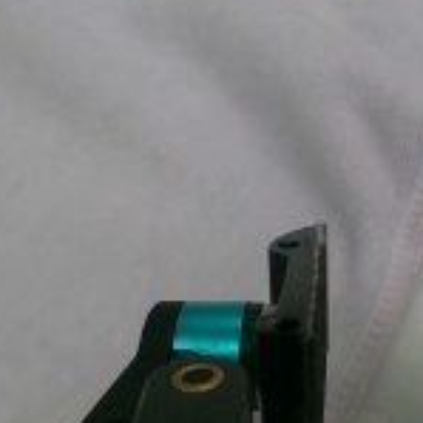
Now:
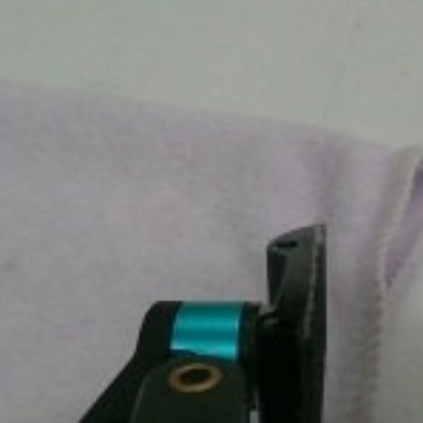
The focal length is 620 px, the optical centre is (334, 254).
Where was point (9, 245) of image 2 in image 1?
out of view
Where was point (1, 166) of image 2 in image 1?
out of view
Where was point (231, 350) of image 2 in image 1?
on the gripper
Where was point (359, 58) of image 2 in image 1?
out of view
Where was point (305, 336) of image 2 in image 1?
on the gripper
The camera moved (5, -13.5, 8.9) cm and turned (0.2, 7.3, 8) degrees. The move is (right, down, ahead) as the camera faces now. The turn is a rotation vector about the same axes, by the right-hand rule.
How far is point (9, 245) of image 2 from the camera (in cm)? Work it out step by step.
Match in image 1: out of view, so can't triangulate
Depth ≈ 15.3 cm
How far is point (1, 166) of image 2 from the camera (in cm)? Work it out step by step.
Match in image 1: out of view, so can't triangulate
Depth ≈ 16.9 cm
